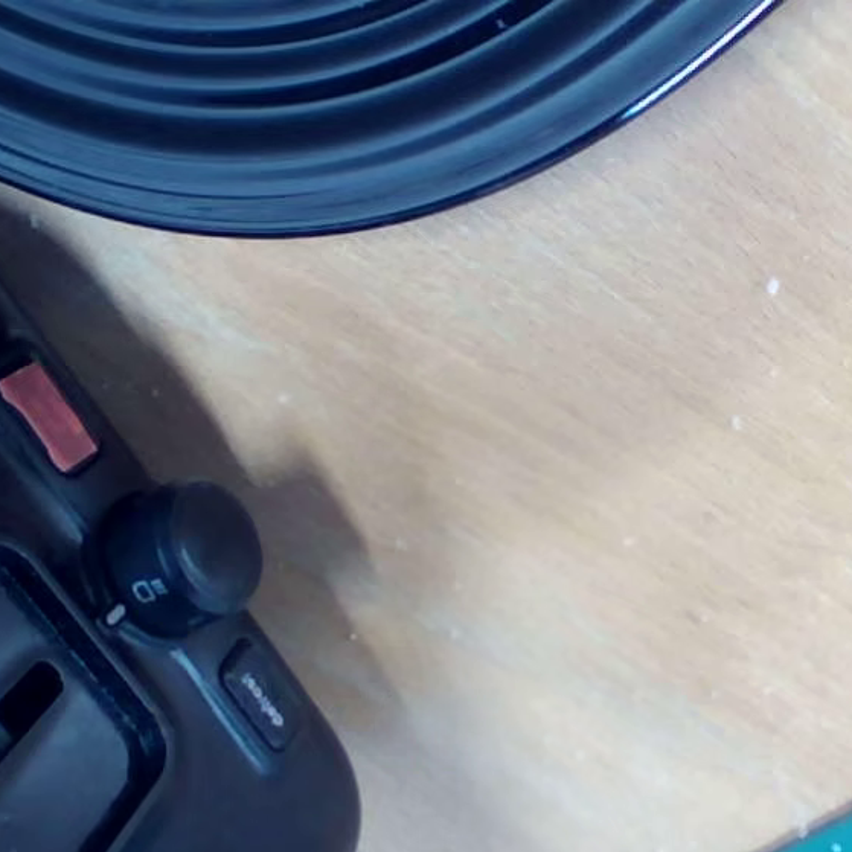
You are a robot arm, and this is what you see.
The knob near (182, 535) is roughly 4 cm across.
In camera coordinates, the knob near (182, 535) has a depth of 26 cm.
